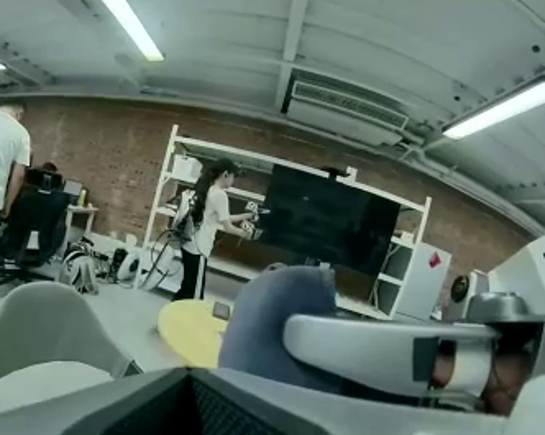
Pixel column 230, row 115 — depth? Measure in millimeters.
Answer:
3265mm.
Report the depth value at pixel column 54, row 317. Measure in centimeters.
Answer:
50.1cm.
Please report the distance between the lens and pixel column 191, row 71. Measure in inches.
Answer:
115.3in.
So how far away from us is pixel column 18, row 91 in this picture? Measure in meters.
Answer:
2.812m.
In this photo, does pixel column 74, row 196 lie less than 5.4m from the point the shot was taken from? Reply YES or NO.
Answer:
YES.
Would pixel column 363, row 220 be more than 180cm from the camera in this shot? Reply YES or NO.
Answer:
YES.
